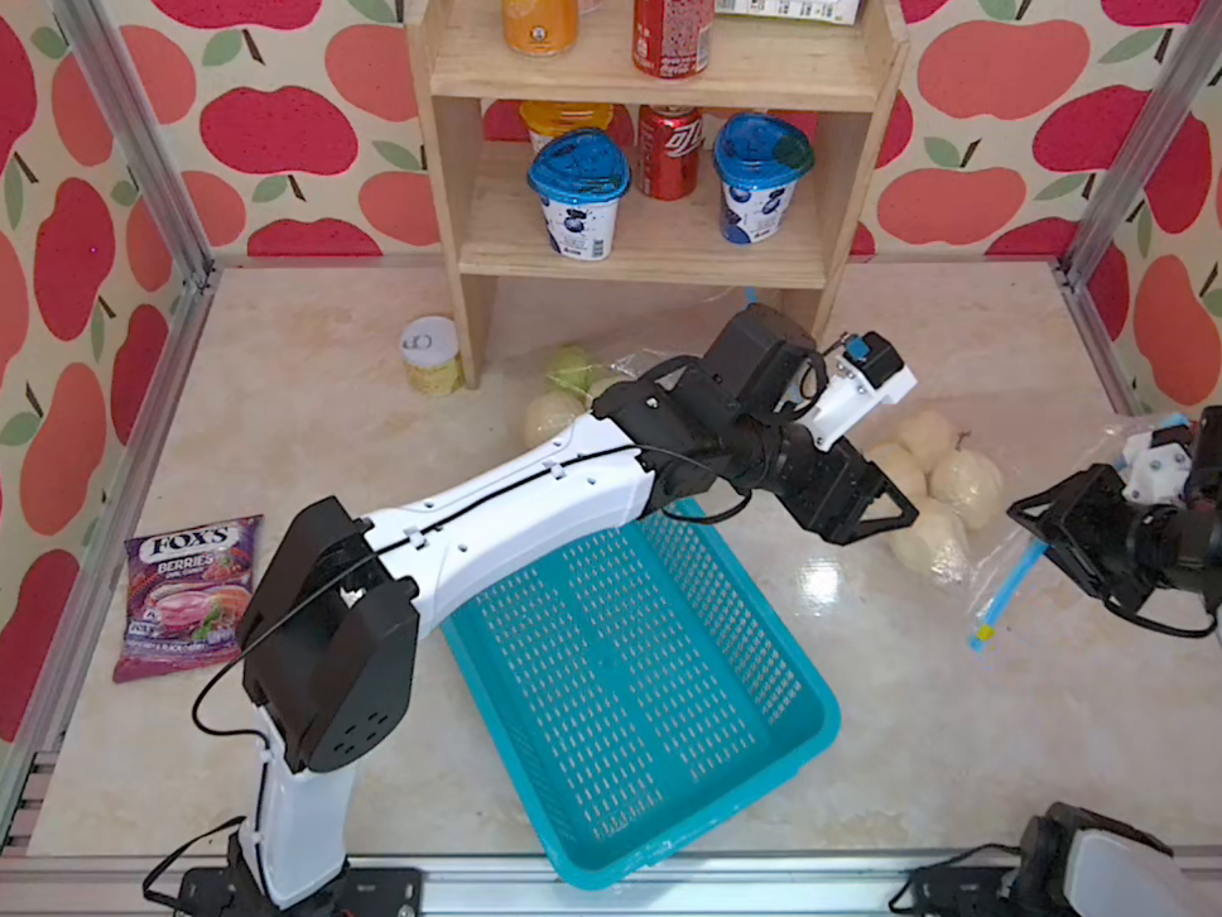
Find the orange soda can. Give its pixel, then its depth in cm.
(537, 14), 75.7 cm
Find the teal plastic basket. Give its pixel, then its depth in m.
(643, 695), 0.879 m
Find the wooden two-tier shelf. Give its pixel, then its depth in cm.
(843, 75), 77.9 cm
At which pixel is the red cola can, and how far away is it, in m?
(674, 4), 0.709 m
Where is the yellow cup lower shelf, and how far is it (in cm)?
(544, 120), 92.5 cm
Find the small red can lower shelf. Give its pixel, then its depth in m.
(670, 139), 0.923 m
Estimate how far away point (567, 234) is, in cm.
91.1
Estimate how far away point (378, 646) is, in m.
0.456
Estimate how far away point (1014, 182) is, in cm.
117.9
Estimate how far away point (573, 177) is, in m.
0.883
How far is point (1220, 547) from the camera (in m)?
0.549
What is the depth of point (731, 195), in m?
0.899
